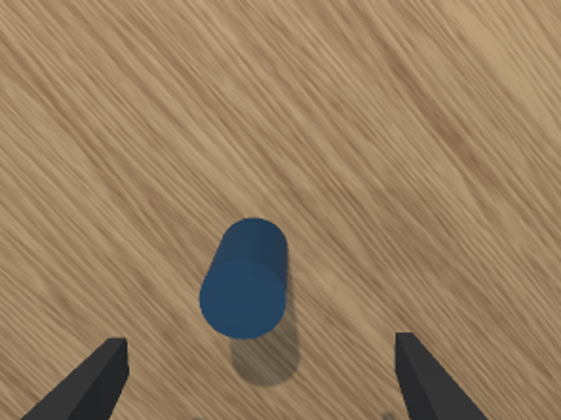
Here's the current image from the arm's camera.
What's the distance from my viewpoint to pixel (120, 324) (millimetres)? ~265 millimeters
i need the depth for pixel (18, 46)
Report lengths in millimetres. ~219 millimeters
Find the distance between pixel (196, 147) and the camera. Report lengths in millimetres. ~231 millimeters
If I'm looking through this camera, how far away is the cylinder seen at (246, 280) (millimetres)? ~196 millimeters
